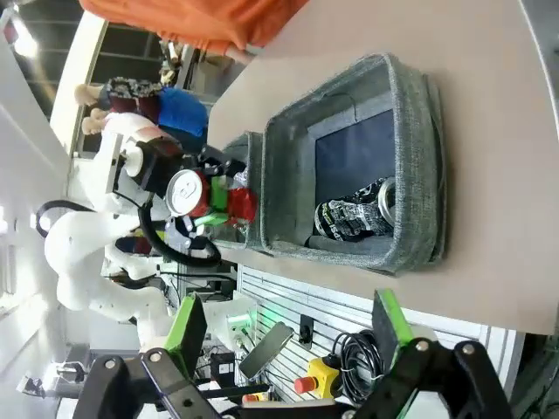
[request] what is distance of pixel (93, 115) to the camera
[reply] Roughly 105.5 in.
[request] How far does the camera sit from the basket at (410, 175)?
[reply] Roughly 10.5 in.
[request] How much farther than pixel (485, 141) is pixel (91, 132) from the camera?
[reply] Roughly 94.4 in.
